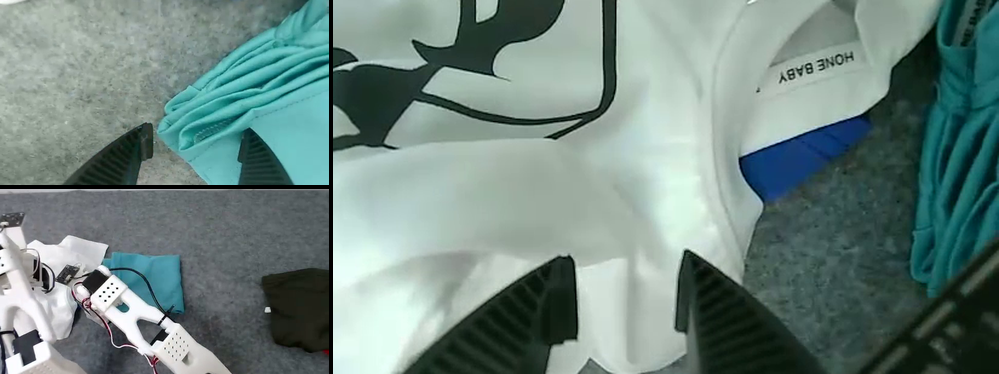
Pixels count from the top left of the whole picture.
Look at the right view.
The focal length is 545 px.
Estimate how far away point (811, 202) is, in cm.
21.4
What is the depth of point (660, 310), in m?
0.19
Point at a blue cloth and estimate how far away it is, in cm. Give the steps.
Pixel: (804, 157)
Opposite edges: (748, 182), (860, 140)
Apparent span = sqrt((860 - 748)^2 + (182 - 140)^2) = 120 px
True span: about 4.3 cm
Depth = focal length * true span / apparent span = 545 * 4.3 / 120 = 19.5 cm
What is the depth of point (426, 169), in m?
0.13
